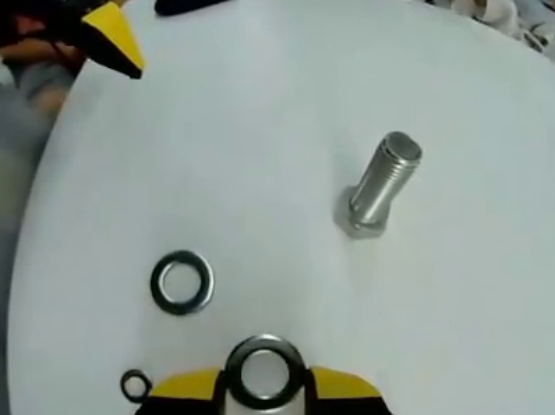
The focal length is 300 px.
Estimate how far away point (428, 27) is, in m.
0.271
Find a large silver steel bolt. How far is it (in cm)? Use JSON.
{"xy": [363, 206], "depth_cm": 14.3}
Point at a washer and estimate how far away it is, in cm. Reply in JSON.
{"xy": [183, 256], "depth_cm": 15.8}
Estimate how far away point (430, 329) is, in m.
0.141
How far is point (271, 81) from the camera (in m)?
0.213
